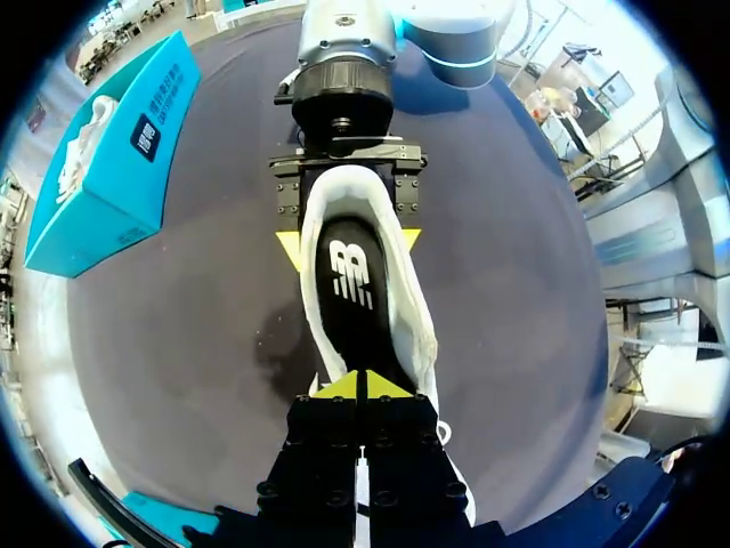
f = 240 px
What's the camera's distance to the spot at (249, 143) in centimeters?

25

Let me check the distance from the spot at (170, 247) to the spot at (455, 155). (Unit: centimeters)

38

depth check: the spot at (259, 258) beyond the spot at (513, 105)?

No

What distance is the spot at (188, 288) from the camera at in centimeters?

22

the depth at the spot at (285, 365) in centimeters?

22

